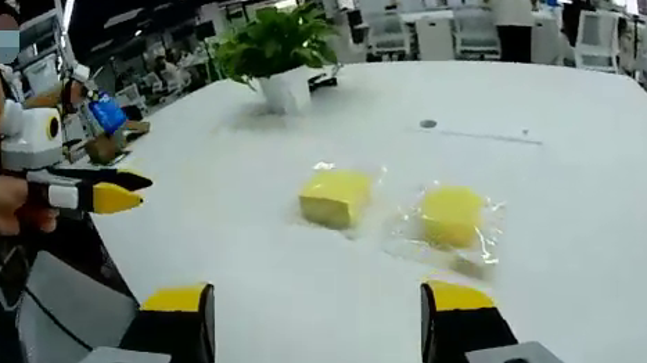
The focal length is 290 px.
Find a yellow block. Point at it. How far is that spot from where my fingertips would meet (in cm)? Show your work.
Where the fingertips would meet: at (340, 278), depth: about 12.8 cm
Yellow block: at (334, 197), depth: about 39.6 cm
Forward = object depth - fingertip depth = 39.6 - 12.8 = 26.8 cm
Right of the fingertips: about 1.4 cm
Down from the fingertips: about -0.4 cm
Straight-line distance = sqrt(forward^2 + right^2 + down^2) = sqrt(26.8^2 + 1.4^2 + (-0.4)^2) = 26.8 cm
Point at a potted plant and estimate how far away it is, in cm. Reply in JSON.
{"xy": [276, 49], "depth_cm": 75.7}
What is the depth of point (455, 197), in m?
0.329
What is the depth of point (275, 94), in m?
0.869
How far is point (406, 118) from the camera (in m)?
0.662
